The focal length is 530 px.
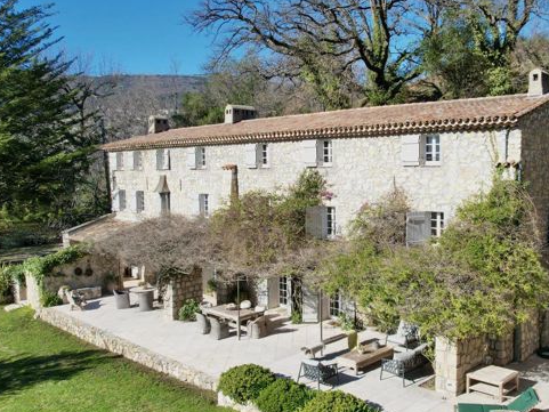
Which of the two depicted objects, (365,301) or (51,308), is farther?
(51,308)

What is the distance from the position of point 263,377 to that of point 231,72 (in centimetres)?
3970

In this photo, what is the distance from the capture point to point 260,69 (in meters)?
40.5

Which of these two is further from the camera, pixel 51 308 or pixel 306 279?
pixel 51 308

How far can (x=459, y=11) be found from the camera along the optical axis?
100ft

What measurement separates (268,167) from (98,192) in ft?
99.7

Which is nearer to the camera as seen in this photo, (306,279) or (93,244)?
(306,279)

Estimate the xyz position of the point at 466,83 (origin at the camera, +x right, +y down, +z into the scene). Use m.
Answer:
(11.53, -7.33, 31.72)

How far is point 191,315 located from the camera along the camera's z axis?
21743 millimetres

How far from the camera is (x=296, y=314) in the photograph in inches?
822

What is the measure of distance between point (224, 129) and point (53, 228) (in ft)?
82.8

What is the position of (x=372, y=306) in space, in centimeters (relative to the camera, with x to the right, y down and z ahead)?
(269, 274, 1429)

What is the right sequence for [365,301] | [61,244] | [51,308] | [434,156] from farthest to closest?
[61,244] → [51,308] → [434,156] → [365,301]

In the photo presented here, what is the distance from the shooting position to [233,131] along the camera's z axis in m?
25.1

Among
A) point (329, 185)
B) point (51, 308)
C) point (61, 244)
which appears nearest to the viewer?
point (329, 185)

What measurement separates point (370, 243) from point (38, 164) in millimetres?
23421

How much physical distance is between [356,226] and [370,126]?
3605mm

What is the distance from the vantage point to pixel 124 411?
48.1 feet

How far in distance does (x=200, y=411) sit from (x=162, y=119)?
24071 millimetres

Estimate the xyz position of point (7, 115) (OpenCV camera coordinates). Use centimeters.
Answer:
(-1598, -538, 3273)

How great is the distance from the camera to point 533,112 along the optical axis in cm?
1628

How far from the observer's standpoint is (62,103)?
115 feet

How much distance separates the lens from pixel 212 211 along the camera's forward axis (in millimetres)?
24915
